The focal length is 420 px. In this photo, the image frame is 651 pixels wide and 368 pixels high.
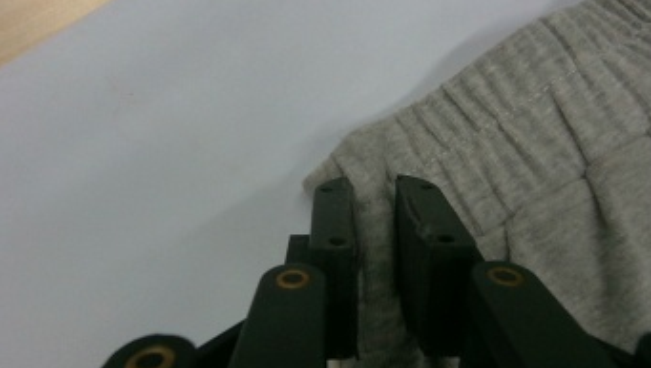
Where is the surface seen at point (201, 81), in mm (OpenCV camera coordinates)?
(-41, -34, 139)

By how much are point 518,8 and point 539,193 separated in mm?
85

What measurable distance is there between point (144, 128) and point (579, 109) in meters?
0.128

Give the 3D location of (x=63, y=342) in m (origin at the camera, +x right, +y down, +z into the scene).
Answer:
(-0.071, 0.043, 0.114)

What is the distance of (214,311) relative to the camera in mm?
116

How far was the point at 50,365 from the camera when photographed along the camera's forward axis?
0.112 metres

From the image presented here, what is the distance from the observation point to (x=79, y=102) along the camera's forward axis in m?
0.138

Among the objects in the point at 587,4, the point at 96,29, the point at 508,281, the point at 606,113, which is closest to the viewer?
the point at 508,281

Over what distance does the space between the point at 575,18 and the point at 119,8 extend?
0.153 meters

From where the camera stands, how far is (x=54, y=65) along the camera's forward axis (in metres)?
0.143

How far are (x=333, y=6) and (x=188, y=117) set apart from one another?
65mm

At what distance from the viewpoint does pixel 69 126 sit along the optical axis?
0.443 ft

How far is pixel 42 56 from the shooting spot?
0.144m

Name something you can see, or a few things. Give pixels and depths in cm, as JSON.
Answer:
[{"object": "waistband", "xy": [508, 117], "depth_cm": 10.8}]

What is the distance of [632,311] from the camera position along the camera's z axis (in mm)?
87

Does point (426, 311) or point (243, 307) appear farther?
point (243, 307)

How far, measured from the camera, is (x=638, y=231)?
0.092m

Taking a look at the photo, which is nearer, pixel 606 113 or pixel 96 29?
pixel 606 113
